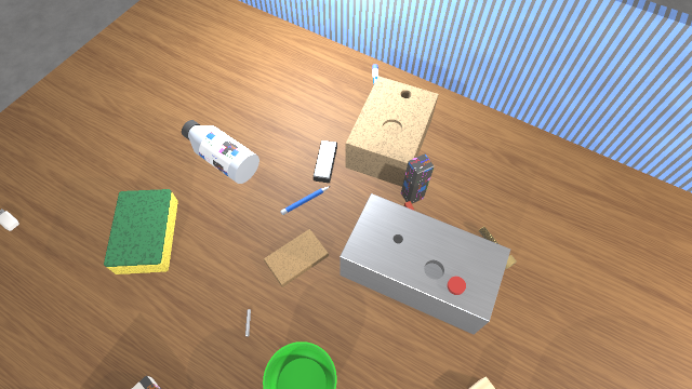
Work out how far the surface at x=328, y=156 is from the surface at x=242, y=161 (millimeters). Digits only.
132
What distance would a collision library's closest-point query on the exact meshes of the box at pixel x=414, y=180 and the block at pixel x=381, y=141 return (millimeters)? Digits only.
5
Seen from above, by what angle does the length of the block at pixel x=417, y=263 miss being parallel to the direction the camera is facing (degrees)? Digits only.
66
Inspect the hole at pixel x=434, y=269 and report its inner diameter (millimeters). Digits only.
25
